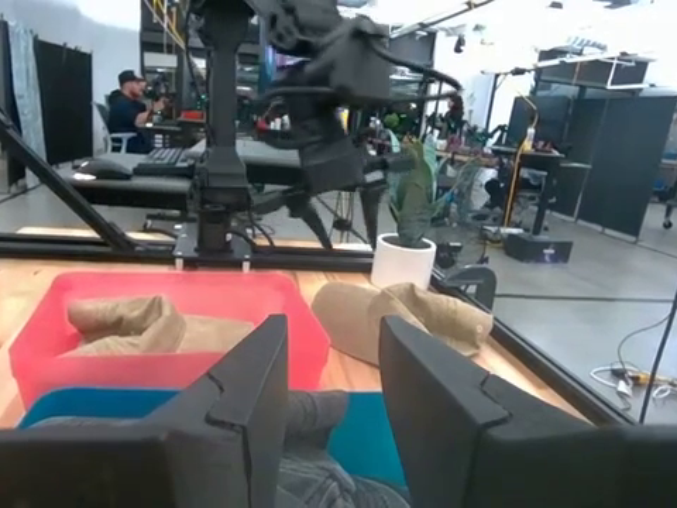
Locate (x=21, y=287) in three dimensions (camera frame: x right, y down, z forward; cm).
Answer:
(-42.2, 4.4, 57.0)

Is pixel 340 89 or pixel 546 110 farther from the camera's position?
pixel 546 110

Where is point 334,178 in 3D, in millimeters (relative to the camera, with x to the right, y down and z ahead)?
(-5, -78, 478)

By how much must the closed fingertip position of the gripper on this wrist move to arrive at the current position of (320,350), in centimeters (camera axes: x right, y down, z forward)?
(-1.6, 6.7, 29.7)

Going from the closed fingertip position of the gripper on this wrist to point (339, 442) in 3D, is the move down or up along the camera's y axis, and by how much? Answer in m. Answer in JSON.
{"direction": "down", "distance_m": 0.117}

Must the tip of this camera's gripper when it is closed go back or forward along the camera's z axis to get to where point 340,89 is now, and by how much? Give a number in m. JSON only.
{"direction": "forward", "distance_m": 0.309}

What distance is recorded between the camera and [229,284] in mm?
536

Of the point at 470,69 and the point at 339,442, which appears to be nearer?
the point at 339,442

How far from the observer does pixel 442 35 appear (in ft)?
16.605

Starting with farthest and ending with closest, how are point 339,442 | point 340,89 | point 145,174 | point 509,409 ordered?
point 145,174
point 340,89
point 339,442
point 509,409

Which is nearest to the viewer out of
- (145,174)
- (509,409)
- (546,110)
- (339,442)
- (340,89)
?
(509,409)

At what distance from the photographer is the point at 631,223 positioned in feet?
15.883

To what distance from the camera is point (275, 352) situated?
0.082m

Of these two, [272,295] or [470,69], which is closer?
[272,295]

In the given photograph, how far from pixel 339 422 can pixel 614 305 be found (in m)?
3.593

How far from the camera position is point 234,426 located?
5.7cm

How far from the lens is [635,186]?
4.769 m

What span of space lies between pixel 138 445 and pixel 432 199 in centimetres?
69.0

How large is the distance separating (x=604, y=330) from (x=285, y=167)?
8.553ft

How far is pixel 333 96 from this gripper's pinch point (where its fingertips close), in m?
0.367

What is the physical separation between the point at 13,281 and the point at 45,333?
25.3cm

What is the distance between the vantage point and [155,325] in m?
0.397

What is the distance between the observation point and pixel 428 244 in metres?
0.754

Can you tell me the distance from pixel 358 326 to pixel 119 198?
28.85 inches

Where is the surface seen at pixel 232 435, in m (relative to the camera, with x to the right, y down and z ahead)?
(-0.013, 0.022, 0.053)

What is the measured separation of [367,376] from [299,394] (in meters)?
0.200

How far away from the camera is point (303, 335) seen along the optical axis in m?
0.429
